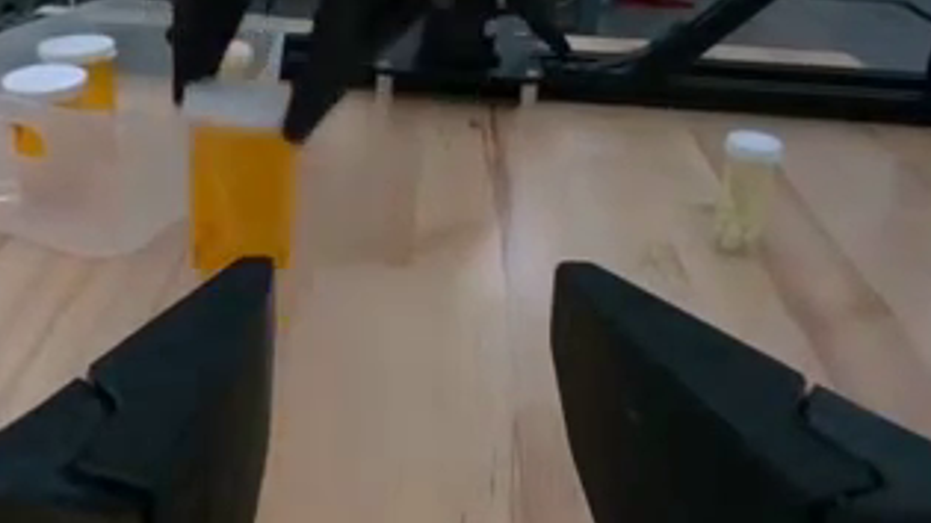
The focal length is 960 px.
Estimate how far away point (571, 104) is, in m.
0.71
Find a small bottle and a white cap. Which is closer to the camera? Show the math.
Small bottle: pixel (755, 149), depth ≈ 48.8 cm
White cap: pixel (84, 48), depth ≈ 57.2 cm
Compare the depths: 48.8 < 57.2
Closer: small bottle
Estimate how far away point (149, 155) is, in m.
0.48
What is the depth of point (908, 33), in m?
3.63
